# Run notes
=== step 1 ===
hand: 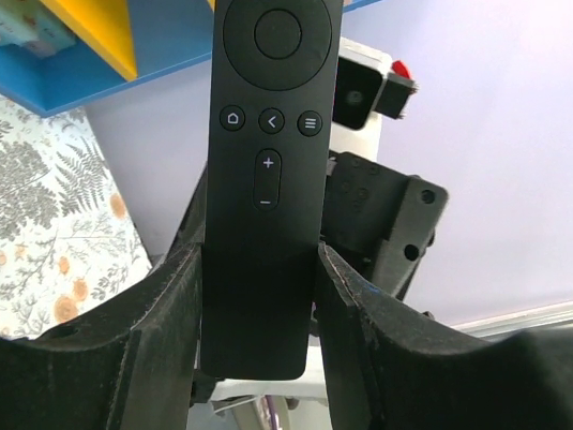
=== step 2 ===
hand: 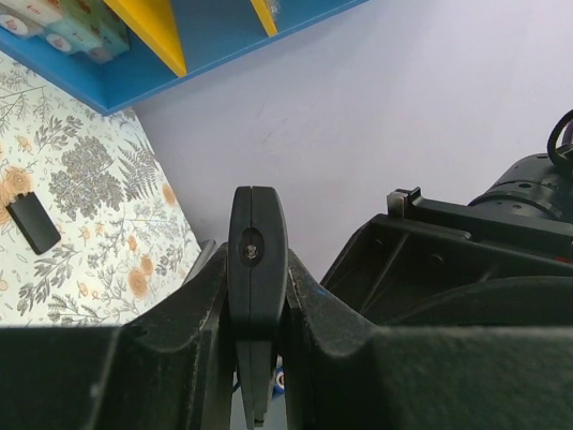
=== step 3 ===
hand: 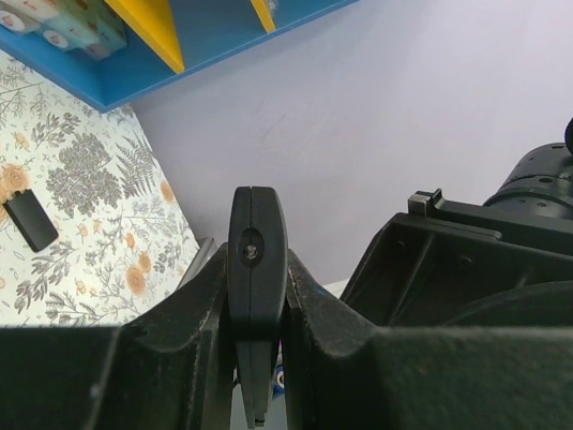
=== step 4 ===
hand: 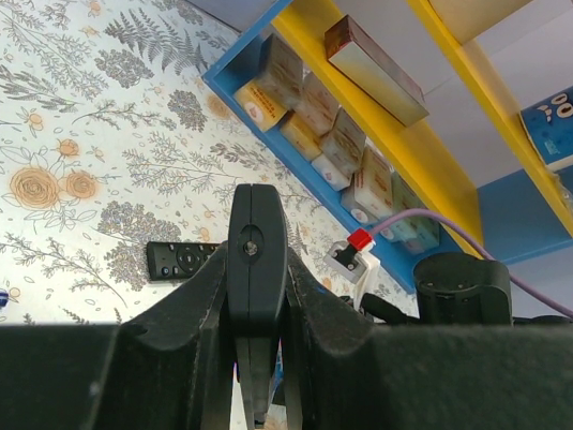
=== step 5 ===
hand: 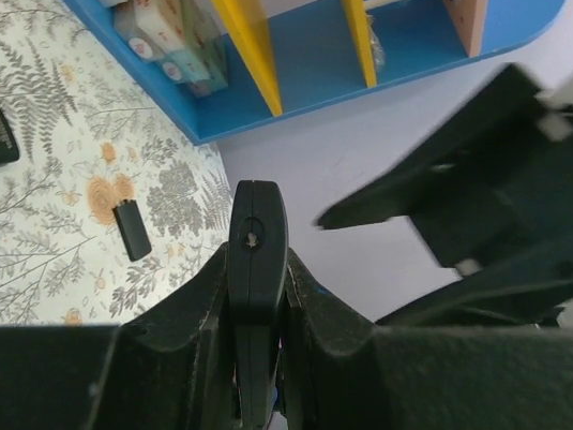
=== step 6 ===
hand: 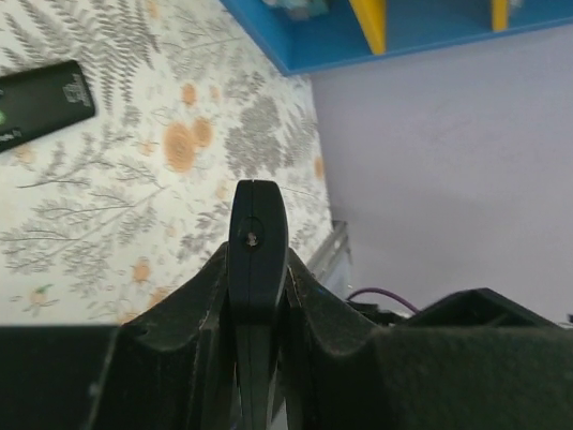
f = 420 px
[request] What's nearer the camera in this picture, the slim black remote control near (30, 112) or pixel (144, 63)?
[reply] The slim black remote control near (30, 112)
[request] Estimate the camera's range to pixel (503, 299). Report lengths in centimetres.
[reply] 20 cm
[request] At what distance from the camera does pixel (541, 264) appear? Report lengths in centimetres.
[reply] 72 cm
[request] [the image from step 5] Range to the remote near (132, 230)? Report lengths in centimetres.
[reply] 41 cm
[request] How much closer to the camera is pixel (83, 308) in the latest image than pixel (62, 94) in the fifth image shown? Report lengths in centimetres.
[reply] 7 cm
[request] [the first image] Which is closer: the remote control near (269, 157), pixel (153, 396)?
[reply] Pixel (153, 396)
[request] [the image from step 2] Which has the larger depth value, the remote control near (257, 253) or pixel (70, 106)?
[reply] Pixel (70, 106)
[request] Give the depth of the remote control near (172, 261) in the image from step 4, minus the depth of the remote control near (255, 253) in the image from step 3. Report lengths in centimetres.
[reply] 32 cm
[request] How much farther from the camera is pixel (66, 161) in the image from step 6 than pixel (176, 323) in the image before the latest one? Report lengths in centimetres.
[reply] 20 cm
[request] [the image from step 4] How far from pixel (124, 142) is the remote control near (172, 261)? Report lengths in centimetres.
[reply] 14 cm
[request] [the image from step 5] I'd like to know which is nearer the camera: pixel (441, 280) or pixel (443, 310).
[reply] Pixel (443, 310)
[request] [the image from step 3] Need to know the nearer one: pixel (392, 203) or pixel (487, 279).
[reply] Pixel (487, 279)
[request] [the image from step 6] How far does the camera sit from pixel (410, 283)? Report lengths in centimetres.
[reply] 82 cm
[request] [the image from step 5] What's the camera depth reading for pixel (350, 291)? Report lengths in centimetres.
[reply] 81 cm
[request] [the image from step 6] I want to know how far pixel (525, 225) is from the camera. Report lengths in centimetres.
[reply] 70 cm
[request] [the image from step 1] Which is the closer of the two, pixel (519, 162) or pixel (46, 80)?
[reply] Pixel (46, 80)
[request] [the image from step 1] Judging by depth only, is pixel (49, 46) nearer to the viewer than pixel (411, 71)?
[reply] Yep
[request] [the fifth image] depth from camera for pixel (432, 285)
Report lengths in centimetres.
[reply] 79 cm
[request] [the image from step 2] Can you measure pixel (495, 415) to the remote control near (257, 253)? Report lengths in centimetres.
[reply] 6 cm
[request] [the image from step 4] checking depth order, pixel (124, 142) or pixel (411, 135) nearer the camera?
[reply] Pixel (124, 142)
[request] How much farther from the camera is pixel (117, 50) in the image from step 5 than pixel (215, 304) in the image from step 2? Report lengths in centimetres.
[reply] 36 cm
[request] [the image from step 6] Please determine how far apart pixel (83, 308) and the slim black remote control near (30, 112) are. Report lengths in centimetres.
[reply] 13 cm
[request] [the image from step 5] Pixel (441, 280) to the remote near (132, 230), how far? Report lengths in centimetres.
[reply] 58 cm
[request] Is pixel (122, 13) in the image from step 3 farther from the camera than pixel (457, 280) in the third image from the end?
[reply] Yep
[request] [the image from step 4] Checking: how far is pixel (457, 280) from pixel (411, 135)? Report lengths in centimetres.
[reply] 38 cm
